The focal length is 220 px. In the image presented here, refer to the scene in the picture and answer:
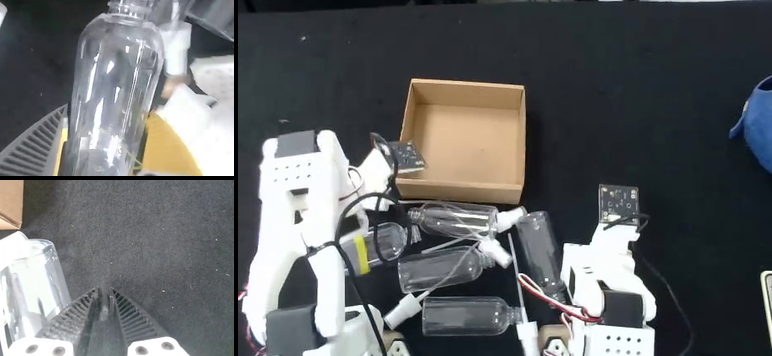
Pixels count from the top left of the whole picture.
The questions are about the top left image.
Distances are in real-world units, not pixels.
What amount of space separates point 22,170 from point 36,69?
3.86 inches

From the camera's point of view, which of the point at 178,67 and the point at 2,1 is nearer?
the point at 2,1

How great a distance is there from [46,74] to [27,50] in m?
0.025

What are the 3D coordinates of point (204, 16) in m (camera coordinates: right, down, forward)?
(0.072, -0.059, 0.190)

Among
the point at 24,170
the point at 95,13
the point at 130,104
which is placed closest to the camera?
the point at 24,170

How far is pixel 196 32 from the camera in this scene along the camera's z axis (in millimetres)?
196

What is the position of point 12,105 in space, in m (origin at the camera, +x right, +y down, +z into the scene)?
(-0.091, 0.015, 0.188)

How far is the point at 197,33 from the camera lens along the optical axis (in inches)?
7.75

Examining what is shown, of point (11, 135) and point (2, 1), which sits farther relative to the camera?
point (11, 135)

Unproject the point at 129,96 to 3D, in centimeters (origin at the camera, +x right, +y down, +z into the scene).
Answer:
(0.7, 0.4, 12.4)

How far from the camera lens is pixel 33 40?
16.5cm

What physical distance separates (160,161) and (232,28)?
0.494ft

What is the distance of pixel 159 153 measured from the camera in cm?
11.4

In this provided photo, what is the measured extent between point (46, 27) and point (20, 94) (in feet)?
0.206

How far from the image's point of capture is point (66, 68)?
7.21 inches

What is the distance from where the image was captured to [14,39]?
16.1 cm

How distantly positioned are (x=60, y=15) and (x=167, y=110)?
136 millimetres

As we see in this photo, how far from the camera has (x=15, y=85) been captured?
0.180 metres

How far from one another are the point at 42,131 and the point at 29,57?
0.072 meters

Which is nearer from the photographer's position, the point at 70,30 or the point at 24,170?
the point at 24,170

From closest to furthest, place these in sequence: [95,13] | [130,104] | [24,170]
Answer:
1. [24,170]
2. [130,104]
3. [95,13]

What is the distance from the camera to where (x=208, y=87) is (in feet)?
0.712

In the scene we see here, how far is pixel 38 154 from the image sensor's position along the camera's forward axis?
0.110 m
